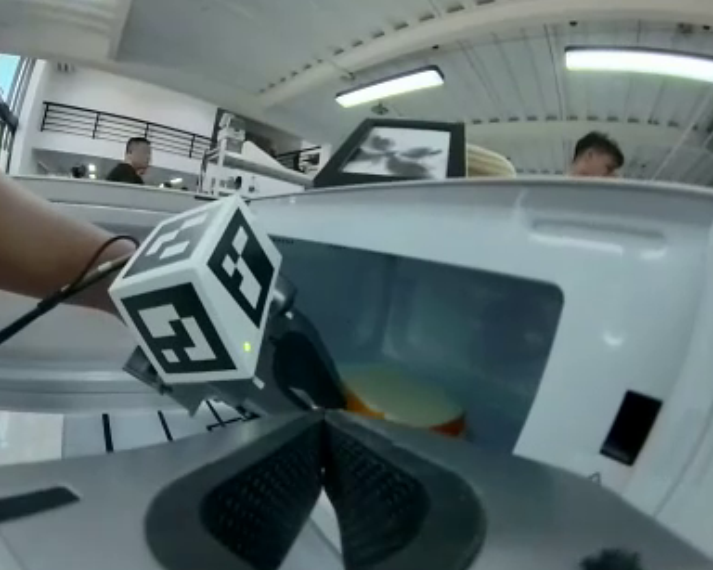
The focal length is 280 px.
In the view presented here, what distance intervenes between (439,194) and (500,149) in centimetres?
466.1

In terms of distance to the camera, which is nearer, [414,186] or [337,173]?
[414,186]

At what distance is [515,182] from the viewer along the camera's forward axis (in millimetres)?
88

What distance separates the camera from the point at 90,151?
185.30 inches

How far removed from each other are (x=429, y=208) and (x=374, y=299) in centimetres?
32.1

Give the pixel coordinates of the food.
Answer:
[401, 400]

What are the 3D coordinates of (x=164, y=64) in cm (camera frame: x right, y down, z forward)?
(-209.5, -247.7, 217.0)

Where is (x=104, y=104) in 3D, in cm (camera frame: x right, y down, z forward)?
(-635.2, -462.0, 469.8)

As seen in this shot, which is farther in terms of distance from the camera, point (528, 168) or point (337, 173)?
point (528, 168)

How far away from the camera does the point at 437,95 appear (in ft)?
9.00

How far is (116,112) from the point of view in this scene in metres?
4.99

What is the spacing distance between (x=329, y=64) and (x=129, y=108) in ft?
22.67

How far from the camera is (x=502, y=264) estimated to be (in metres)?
0.09

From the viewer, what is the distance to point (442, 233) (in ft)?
0.36

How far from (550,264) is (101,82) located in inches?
365.83

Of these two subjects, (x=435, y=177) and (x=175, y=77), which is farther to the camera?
(x=175, y=77)

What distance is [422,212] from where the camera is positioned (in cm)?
11.7

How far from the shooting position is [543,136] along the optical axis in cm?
301.3
